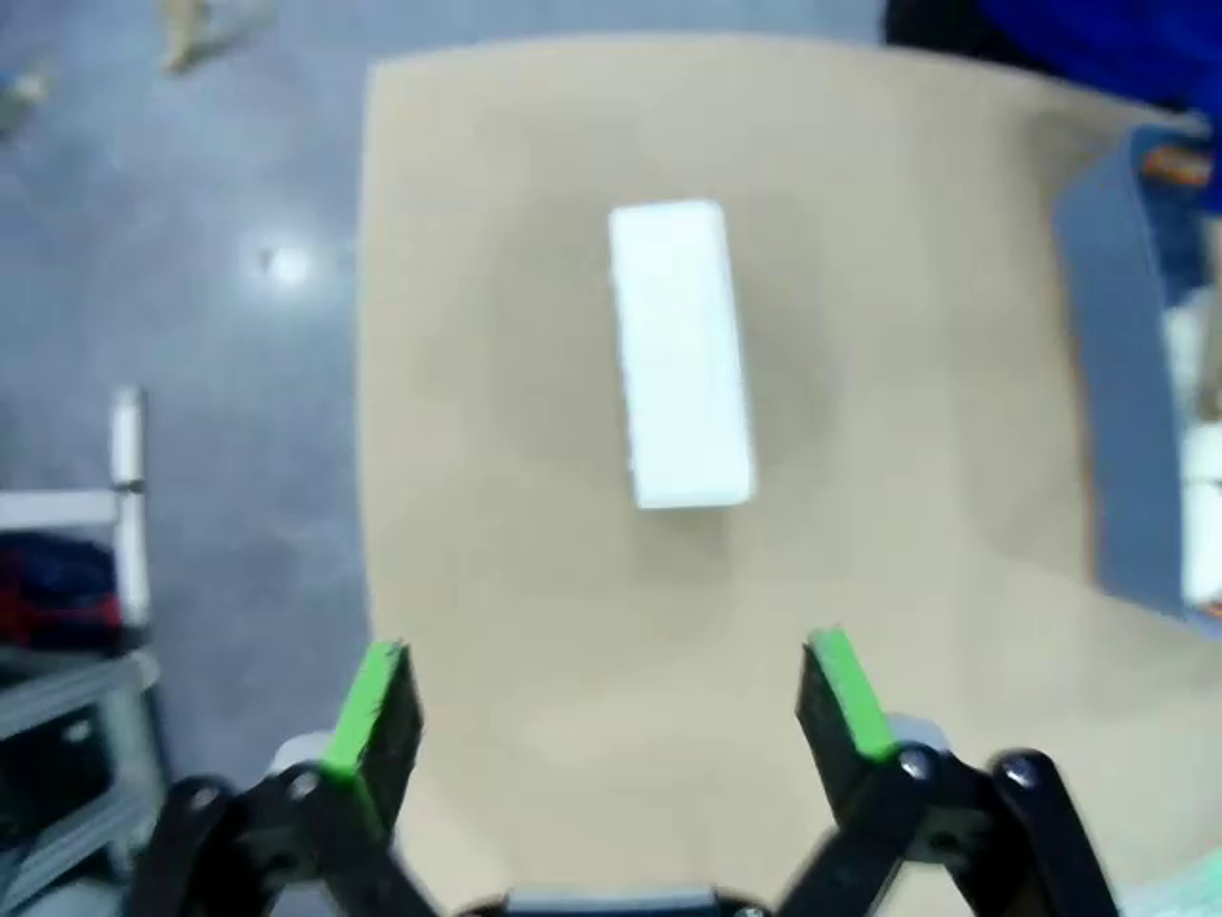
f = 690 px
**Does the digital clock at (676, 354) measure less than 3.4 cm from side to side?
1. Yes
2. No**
2

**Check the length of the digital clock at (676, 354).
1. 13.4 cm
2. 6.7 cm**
1

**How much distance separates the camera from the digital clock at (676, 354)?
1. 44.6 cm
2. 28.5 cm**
2

